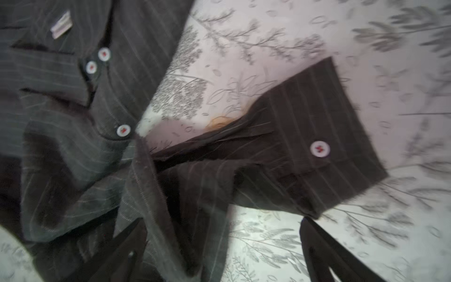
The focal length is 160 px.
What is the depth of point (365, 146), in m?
0.116
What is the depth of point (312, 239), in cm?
8.1
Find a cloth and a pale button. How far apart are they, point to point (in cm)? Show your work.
Cloth: at (82, 104), depth ≈ 17.9 cm
Pale button: at (320, 149), depth ≈ 11.9 cm
Offset in the image plane ≈ 23.7 cm
Depth offset = 17.9 − 11.9 = 6.0 cm
Total distance = √(offset in the image plane² + depth offset²) = √(23.7² + 6.0²) = 24.4 cm
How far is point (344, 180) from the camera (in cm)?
11.6
